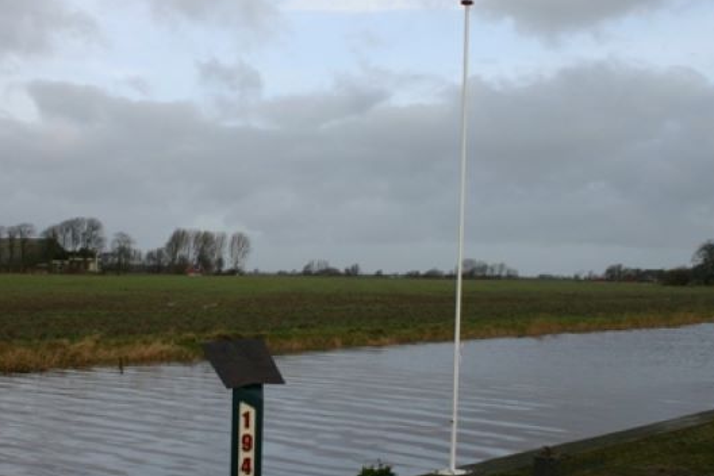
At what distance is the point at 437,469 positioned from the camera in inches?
456

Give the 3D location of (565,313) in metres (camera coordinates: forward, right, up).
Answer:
(58.02, 11.63, -4.21)

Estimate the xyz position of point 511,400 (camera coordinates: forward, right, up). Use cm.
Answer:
(1927, 287, -304)

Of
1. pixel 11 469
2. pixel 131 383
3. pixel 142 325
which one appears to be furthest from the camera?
pixel 142 325

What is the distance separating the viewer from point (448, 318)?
4784 cm

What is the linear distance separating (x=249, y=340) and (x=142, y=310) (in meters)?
41.6

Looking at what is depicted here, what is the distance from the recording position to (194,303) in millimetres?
58495

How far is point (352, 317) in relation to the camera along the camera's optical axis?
4677 centimetres

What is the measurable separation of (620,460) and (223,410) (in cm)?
711

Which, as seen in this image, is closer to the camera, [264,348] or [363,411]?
[264,348]

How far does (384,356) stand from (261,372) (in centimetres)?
2048

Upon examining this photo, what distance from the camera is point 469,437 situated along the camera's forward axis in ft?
48.3

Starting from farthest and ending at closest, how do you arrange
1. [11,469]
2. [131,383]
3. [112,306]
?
[112,306] → [131,383] → [11,469]

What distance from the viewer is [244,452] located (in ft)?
25.5

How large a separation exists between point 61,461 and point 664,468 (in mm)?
6809

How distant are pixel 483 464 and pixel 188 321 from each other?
97.2 feet

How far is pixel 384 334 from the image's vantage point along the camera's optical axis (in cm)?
3435

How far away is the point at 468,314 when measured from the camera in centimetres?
5310

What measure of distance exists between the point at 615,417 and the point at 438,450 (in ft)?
17.2

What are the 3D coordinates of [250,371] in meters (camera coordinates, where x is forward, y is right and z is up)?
(7.86, -0.82, -1.03)

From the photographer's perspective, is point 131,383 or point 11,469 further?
point 131,383

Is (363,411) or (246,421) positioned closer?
(246,421)

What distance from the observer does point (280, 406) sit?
17315mm
